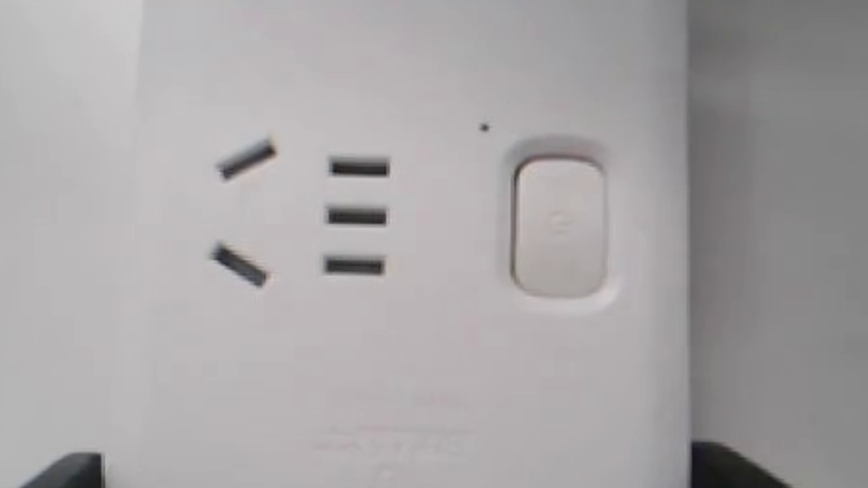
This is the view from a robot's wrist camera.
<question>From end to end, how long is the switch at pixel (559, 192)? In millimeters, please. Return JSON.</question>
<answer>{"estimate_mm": 17}</answer>
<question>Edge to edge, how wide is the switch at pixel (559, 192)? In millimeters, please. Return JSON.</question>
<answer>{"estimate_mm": 11}</answer>
